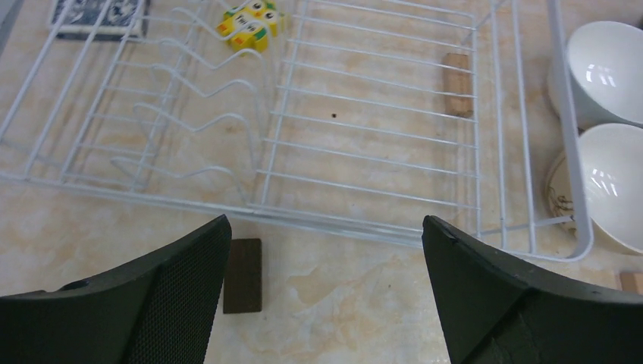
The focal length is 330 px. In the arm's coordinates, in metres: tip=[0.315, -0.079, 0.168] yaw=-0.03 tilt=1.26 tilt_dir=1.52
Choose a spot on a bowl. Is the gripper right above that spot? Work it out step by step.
Bowl: pixel (603, 54)
Going straight down, the gripper lands at: (311, 269)
Gap right in the picture ~ 0.303 m
Gap up in the picture ~ 0.218 m
Picture right, in the arm's axes = (cos(yaw), sin(yaw)) = (cos(-0.03), sin(-0.03)) = (1.000, -0.030)
Picture up, in the arm's axes = (-sin(yaw), cos(yaw)) = (0.030, 1.000)
Move = gap right * picture right + gap up * picture up = 0.303 * (1.000, -0.030) + 0.218 * (0.030, 1.000) = (0.310, 0.209) m
Target = tip + move = (0.315, -0.079) + (0.310, 0.209) = (0.625, 0.130) m
Length of the move = sqrt(0.310**2 + 0.209**2) = 0.374 m
Lined up (within 0.02 m)? 0.374 >= 0.02, so no
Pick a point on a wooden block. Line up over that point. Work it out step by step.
Wooden block: pixel (242, 282)
Going straight down, the gripper lands at: (311, 269)
Gap right in the picture ~ -0.057 m
Gap up in the picture ~ -0.014 m
Picture right, in the arm's axes = (cos(yaw), sin(yaw)) = (cos(-0.03), sin(-0.03)) = (1.000, -0.030)
Picture up, in the arm's axes = (-sin(yaw), cos(yaw)) = (0.030, 1.000)
Move = gap right * picture right + gap up * picture up = -0.057 * (1.000, -0.030) + (-0.014) * (0.030, 1.000) = (-0.057, -0.012) m
Target = tip + move = (0.315, -0.079) + (-0.057, -0.012) = (0.258, -0.091) m
Length of the move = sqrt((-0.057)**2 + (-0.012)**2) = 0.058 m
Already lined up (within 0.02 m)? 0.058 >= 0.02, so no
